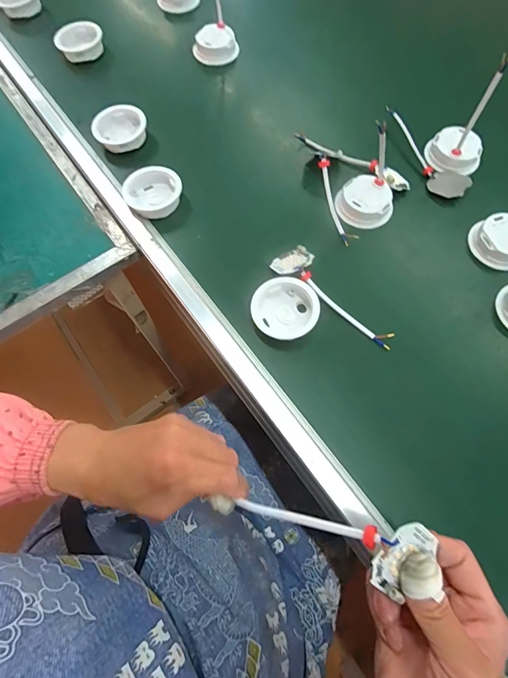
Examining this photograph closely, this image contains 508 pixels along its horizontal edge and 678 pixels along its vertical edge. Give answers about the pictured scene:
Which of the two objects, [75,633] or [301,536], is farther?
[301,536]

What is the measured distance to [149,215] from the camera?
0.459 m

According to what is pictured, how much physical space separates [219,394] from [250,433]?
93 mm

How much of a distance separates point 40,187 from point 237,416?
0.434m

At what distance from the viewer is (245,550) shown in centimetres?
41.9

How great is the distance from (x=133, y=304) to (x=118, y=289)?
56 millimetres

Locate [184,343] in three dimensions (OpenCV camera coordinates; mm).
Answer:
(-201, 14, 1070)

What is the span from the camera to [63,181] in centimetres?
51.4

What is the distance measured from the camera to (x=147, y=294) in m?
0.970

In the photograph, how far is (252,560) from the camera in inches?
16.42

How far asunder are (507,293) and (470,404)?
13.5 cm

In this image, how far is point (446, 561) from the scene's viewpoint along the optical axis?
24.3cm

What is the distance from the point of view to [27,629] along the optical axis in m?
0.219

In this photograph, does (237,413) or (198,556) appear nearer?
(198,556)

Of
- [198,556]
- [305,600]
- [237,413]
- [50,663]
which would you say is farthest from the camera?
[237,413]

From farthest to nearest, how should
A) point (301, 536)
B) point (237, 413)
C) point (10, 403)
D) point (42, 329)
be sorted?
1. point (42, 329)
2. point (237, 413)
3. point (301, 536)
4. point (10, 403)

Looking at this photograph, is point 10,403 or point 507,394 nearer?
point 10,403

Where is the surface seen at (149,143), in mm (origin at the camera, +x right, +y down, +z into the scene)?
(-149, -278, 527)

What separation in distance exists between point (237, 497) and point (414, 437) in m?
0.299

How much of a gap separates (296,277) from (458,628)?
0.317 metres

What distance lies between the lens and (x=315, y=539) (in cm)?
50.8

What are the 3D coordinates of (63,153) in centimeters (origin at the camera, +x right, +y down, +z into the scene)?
(-26.8, -26.1, 52.3)

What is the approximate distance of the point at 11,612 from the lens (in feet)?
0.730
